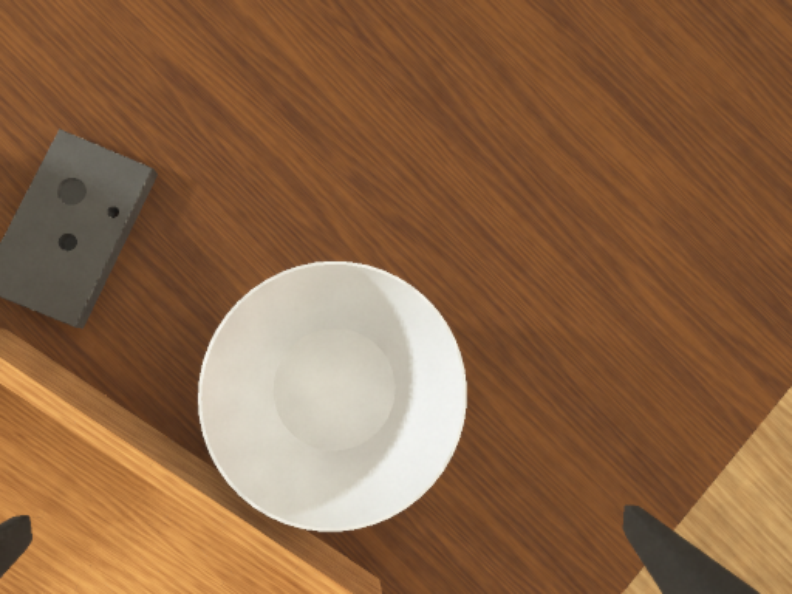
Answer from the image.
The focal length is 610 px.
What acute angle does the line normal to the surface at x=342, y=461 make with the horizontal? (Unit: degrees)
33 deg.
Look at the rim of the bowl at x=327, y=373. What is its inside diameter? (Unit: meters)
0.114 metres.
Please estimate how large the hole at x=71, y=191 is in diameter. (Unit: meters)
0.014 metres.
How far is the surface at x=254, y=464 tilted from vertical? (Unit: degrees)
28 deg.
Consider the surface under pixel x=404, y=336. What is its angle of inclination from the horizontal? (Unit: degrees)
59 deg.
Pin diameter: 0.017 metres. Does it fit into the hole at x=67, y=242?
No.
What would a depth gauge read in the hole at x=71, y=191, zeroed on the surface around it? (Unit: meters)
0.004 metres.
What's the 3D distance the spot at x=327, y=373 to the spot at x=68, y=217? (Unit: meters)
0.150 metres.
